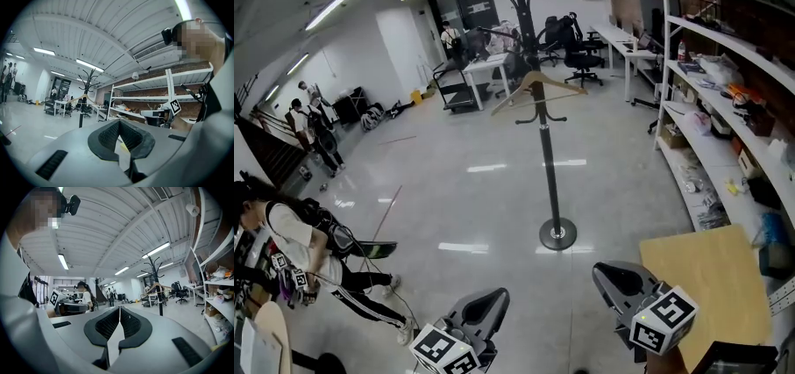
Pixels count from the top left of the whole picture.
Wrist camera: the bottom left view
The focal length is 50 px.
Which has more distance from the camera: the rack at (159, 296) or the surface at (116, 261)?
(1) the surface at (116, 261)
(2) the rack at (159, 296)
1
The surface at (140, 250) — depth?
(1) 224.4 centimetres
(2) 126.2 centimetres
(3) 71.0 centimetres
1
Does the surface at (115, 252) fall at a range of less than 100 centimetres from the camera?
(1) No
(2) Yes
1
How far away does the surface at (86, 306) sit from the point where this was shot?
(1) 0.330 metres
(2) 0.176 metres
2
